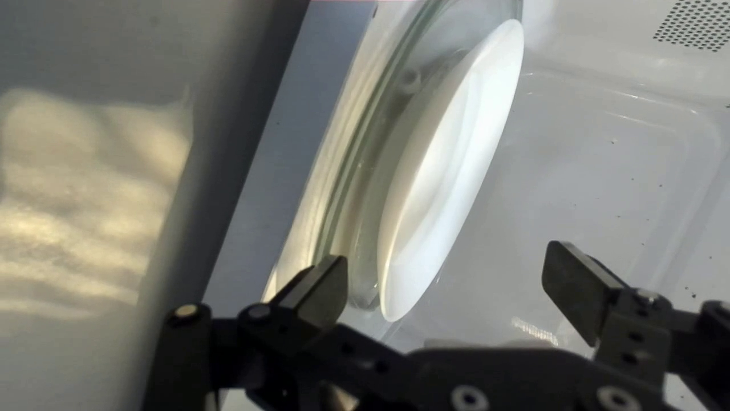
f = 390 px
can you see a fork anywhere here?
no, there's no fork
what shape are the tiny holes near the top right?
they look like small round dots.
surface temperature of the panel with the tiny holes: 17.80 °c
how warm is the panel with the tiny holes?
17.80 °c
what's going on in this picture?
a black gripper is reaching toward a white dish on a glass turntable inside what looks like a microwave.
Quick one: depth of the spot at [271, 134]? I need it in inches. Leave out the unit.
6.0
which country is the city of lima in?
peru
